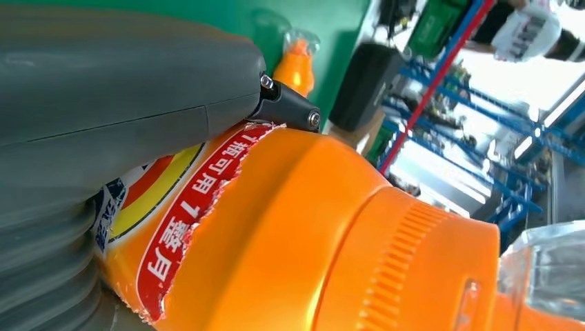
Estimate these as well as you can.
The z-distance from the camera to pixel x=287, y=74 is 0.519 meters.
